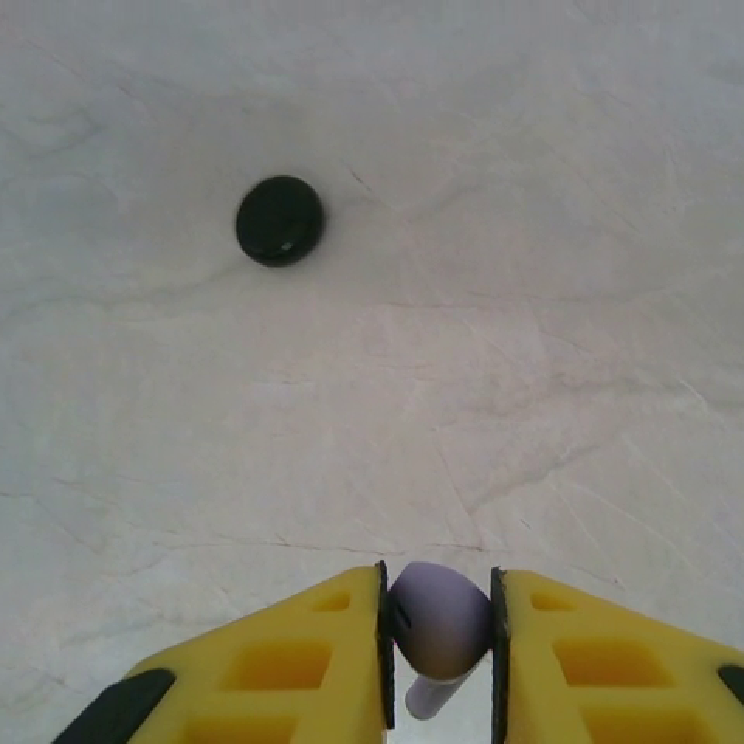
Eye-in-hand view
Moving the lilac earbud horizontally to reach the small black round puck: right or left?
Left
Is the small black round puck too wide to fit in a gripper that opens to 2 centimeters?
Yes
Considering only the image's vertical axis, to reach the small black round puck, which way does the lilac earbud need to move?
Up
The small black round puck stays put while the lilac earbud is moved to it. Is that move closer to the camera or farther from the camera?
Farther
